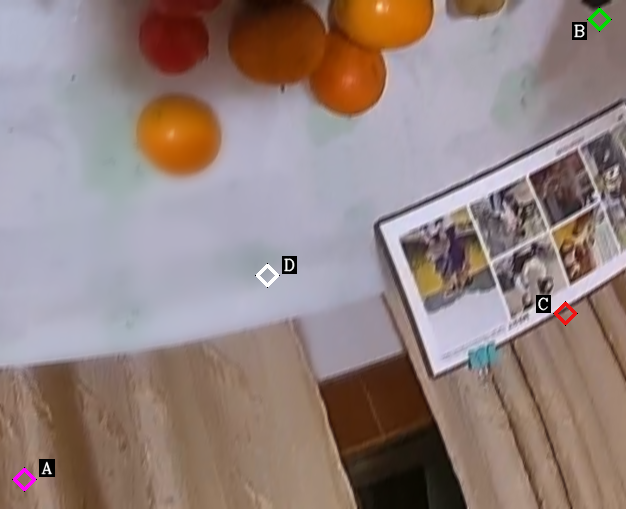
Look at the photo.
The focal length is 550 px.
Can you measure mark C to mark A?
833 mm

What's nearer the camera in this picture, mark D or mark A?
Mark D, it seems.

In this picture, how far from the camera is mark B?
The camera is 333 mm from mark B.

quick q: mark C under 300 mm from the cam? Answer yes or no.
no

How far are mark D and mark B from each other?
Approximately 337 mm.

